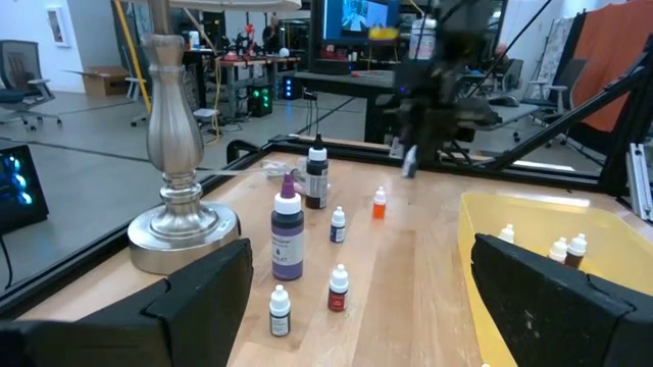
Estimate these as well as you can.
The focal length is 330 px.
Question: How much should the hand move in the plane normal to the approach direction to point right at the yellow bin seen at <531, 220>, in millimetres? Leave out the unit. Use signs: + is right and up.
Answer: [256, -135]

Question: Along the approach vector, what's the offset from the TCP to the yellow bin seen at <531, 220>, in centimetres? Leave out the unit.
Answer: 29.7

